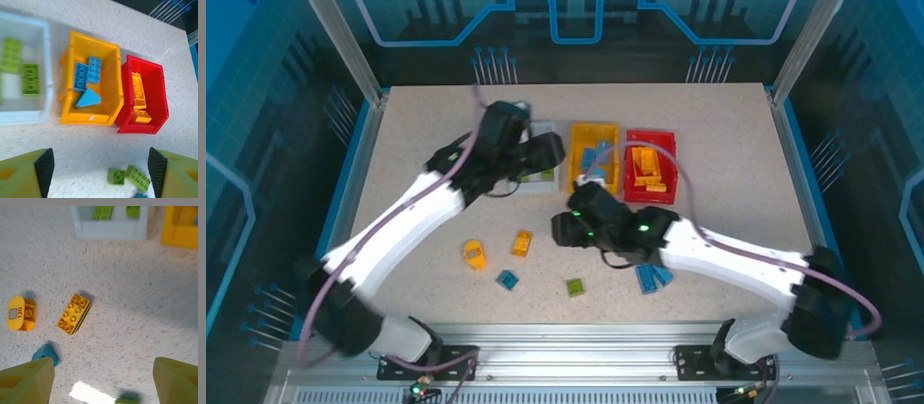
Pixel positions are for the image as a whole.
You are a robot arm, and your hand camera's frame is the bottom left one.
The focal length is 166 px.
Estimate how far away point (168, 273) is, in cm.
24.9
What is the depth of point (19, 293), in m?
0.342
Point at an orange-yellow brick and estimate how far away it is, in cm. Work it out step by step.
Pixel: (73, 314)
Edge pixels: (64, 331), (83, 297)
Span in pixels = √((83 − 64)² + (331 − 297)²) = 39 px
Physical span ≈ 6.2 cm
Distance = focal length × physical span / span in pixels = 166 × 6.2 / 39 = 26.4 cm
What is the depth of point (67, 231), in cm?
33.3
